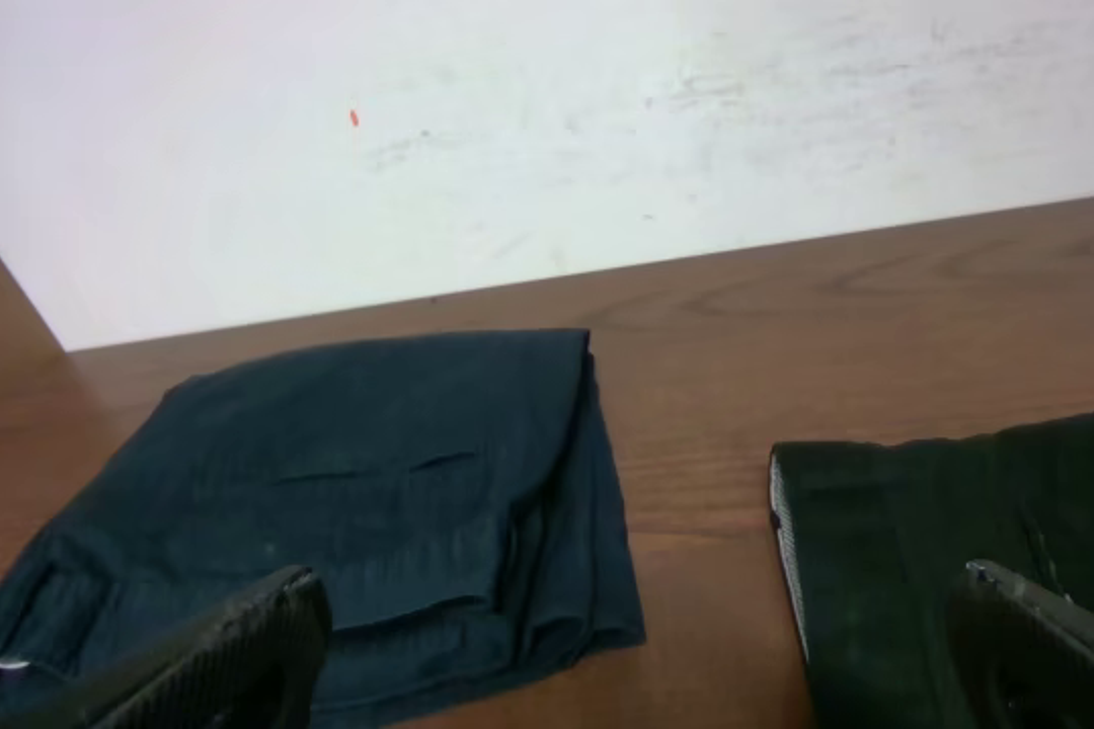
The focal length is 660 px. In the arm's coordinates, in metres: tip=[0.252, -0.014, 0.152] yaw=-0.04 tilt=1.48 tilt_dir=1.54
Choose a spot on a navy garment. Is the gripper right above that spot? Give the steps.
Navy garment: at (396, 462)
Spot straight below the gripper: below the picture
Gap right in the picture ≈ -0.133 m
Gap up in the picture ≈ 0.183 m
Picture right, in the arm's axes = (cos(yaw), sin(yaw)) = (cos(-0.04), sin(-0.04)) = (0.999, -0.040)
Picture up, in the arm's axes = (-sin(yaw), cos(yaw)) = (0.040, 0.999)
Move = gap right · picture right + gap up · picture up = -0.133 · (0.999, -0.040) + 0.183 · (0.040, 0.999) = (-0.126, 0.188) m
New position = tip + move = (0.252, -0.014) + (-0.126, 0.188) = (0.126, 0.174) m
Length of the move = √((-0.126)² + 0.188²) = 0.226 m
Lined up (within 0.02 m)? 0.226 ≥ 0.02, so no
